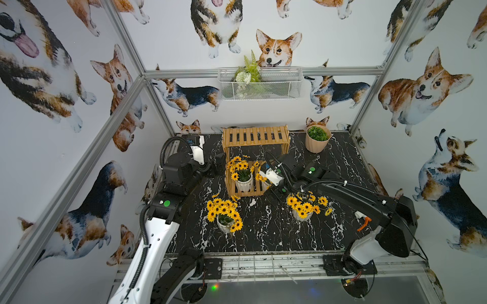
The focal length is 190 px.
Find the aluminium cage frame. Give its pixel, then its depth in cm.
(50, 220), 47.2 cm
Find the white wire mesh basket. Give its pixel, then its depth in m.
(282, 83), 0.860 m
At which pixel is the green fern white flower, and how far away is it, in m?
(250, 73), 0.835 m
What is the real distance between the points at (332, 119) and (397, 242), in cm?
90.1
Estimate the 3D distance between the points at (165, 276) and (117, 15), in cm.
95.6
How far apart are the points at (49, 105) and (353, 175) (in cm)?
123.8
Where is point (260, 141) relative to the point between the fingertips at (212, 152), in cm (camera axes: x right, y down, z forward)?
17.9, -4.4, 13.6
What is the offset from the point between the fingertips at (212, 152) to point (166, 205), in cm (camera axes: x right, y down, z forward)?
-6.1, 12.5, -22.8
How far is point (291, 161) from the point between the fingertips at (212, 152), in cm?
28.3
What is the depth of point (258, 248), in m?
0.809
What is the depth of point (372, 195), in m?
0.473
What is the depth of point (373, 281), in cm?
70.3
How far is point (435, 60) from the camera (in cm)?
71.5
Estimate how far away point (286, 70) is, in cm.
93.2
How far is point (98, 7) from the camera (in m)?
0.693
